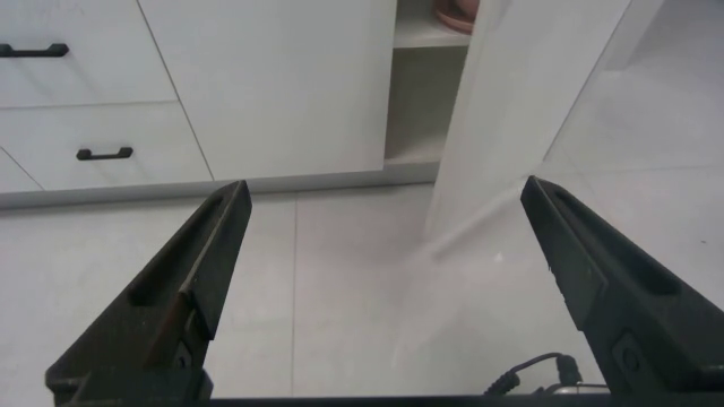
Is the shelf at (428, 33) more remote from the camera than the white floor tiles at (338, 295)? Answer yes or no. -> No
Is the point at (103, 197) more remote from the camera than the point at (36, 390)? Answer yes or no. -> Yes
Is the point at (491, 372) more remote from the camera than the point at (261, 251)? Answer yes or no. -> No
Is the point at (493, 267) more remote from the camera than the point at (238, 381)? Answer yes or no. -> Yes
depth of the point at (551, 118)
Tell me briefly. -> Close to 75.6 cm.
